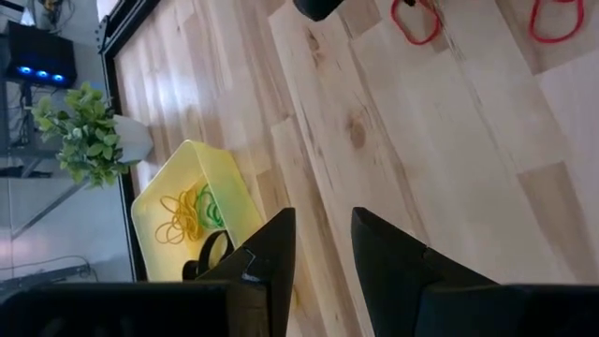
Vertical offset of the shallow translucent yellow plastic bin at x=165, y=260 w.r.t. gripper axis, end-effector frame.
23.2 cm down.

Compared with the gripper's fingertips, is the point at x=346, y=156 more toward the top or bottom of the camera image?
Top.

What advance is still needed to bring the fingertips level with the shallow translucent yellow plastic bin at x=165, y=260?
29.1 cm.

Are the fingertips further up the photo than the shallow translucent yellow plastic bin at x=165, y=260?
Yes.

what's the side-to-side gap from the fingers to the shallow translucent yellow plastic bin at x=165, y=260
22.1 cm to the left.

